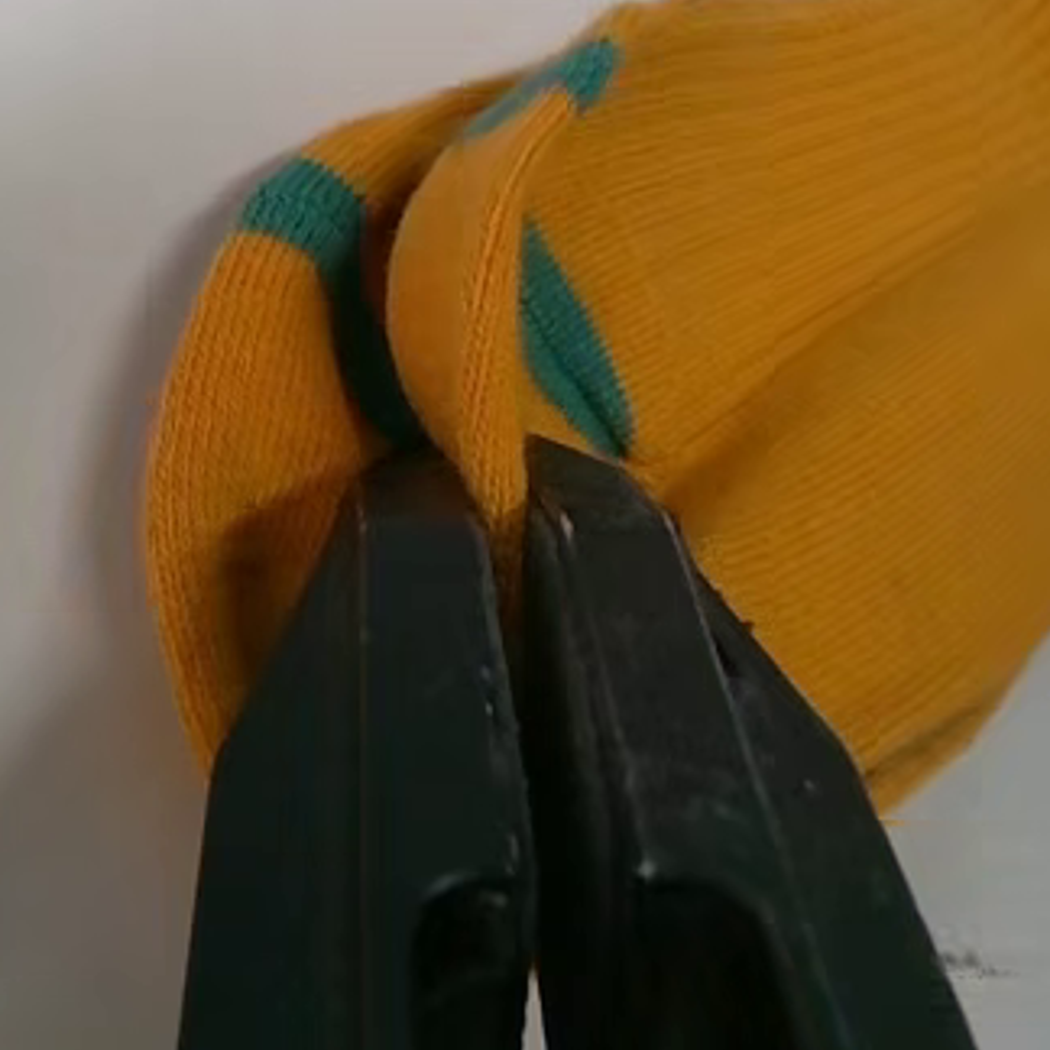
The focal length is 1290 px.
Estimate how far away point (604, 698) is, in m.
0.064
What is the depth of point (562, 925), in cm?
6.2
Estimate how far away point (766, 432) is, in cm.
12.4
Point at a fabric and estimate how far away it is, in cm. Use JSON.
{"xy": [912, 270], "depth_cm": 14.8}
